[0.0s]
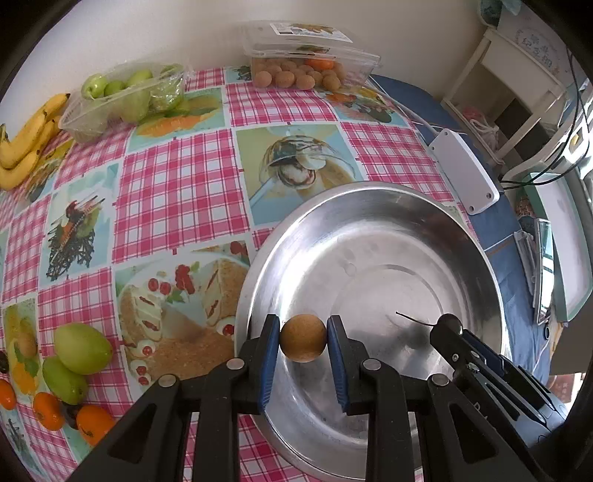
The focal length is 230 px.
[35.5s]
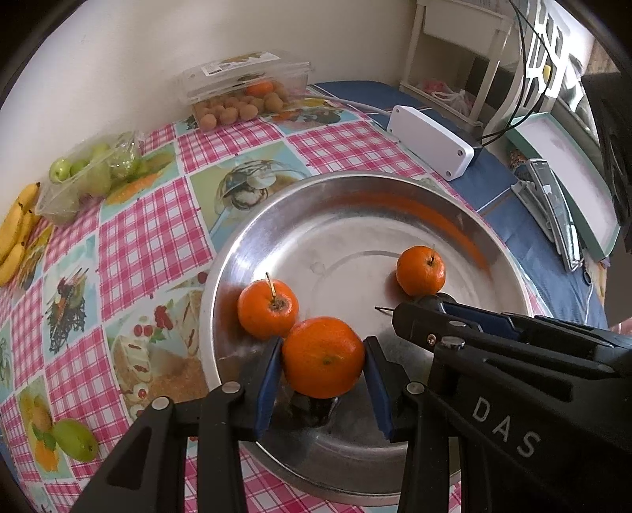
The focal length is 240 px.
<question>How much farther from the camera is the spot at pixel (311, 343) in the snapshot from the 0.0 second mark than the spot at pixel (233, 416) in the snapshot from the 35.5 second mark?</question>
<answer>43 millimetres</answer>
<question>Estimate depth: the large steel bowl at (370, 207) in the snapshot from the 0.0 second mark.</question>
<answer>173 millimetres</answer>
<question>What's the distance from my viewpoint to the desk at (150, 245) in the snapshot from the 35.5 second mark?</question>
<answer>180 millimetres</answer>
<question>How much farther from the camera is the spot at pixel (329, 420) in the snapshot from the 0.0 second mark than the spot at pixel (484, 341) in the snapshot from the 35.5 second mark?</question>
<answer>68 millimetres</answer>
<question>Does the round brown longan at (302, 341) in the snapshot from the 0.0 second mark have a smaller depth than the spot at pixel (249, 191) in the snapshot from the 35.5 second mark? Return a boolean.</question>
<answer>true</answer>
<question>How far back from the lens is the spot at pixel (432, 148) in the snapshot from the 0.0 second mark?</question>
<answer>252 millimetres</answer>
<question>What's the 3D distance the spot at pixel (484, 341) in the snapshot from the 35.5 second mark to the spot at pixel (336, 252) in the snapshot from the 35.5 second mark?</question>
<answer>134 millimetres</answer>
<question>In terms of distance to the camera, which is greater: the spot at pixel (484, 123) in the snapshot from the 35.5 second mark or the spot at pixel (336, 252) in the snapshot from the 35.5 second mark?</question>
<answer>the spot at pixel (484, 123) in the snapshot from the 35.5 second mark</answer>
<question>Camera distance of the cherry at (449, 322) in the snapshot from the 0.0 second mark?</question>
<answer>139 millimetres</answer>
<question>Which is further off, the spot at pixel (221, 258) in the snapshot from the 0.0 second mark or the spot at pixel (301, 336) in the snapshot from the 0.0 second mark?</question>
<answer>the spot at pixel (221, 258) in the snapshot from the 0.0 second mark</answer>
